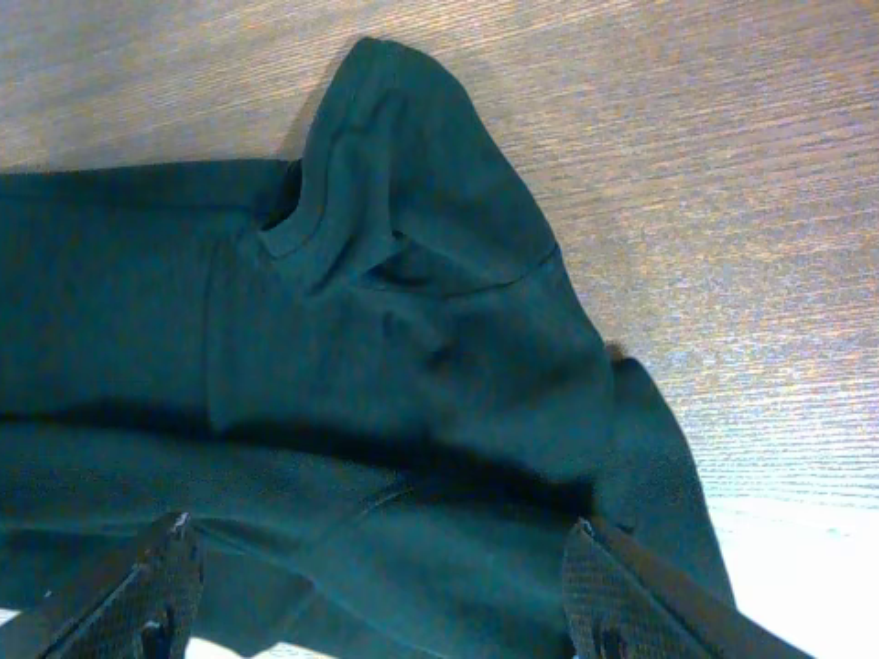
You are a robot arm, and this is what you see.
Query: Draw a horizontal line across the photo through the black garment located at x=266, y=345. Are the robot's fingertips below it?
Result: Yes.
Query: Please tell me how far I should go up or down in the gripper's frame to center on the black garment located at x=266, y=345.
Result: Down by 8.2 cm.
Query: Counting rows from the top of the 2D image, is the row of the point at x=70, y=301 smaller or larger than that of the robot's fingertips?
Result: Smaller.
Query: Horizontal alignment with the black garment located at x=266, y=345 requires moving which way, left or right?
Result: Left.
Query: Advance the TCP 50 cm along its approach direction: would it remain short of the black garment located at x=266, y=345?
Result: No.
